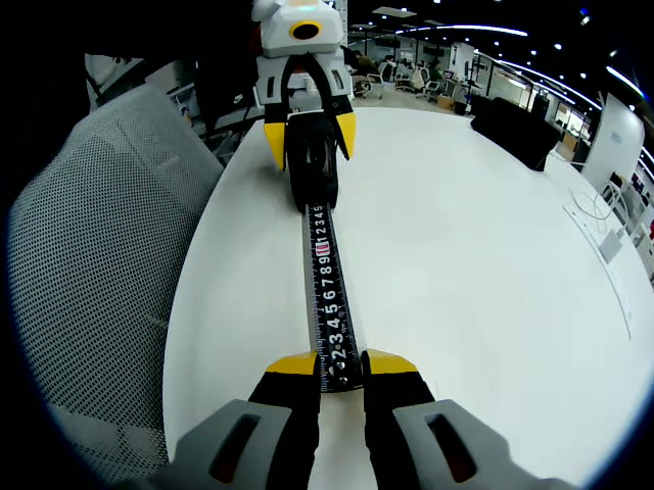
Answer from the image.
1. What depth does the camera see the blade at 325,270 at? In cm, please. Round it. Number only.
15
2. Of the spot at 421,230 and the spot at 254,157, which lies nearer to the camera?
spot at 421,230
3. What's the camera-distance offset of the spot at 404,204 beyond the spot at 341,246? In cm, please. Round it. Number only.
3
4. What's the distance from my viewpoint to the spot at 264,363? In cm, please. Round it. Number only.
12
